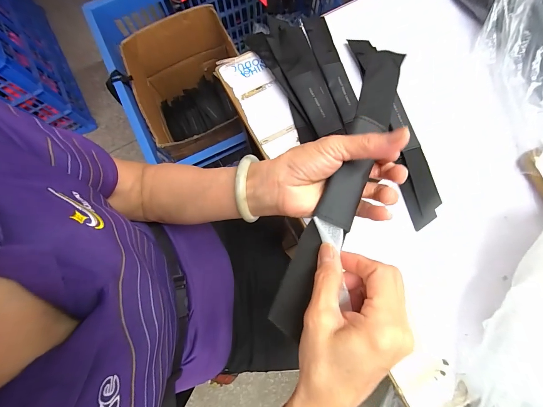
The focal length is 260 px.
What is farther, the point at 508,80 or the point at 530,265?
the point at 508,80

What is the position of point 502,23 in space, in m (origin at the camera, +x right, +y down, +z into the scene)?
(0.356, -0.278, 0.395)

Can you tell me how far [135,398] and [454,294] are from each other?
0.398m

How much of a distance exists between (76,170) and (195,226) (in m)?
0.192

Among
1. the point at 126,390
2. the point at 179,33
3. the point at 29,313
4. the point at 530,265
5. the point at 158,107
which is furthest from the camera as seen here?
the point at 158,107

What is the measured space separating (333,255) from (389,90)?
0.193 meters

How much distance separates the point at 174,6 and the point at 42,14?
40.20 inches

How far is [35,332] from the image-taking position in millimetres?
158

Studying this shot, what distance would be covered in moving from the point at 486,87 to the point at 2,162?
0.593 meters

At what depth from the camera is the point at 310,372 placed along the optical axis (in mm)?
172

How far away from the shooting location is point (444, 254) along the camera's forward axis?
1.223 ft

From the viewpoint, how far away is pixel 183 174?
0.293m

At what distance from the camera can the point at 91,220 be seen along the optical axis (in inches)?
7.79

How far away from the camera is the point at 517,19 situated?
381 millimetres

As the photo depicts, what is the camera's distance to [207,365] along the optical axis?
37.8cm

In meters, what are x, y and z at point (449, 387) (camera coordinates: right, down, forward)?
(0.235, 0.244, 0.339)

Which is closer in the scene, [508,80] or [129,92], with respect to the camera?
[508,80]

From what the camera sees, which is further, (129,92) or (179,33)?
(179,33)

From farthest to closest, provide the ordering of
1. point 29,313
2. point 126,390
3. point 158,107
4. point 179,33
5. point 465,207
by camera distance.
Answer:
1. point 158,107
2. point 179,33
3. point 465,207
4. point 126,390
5. point 29,313

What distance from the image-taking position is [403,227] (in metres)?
0.376

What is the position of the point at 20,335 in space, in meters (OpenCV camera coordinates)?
(-0.147, 0.078, 0.150)

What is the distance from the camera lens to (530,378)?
0.924 ft
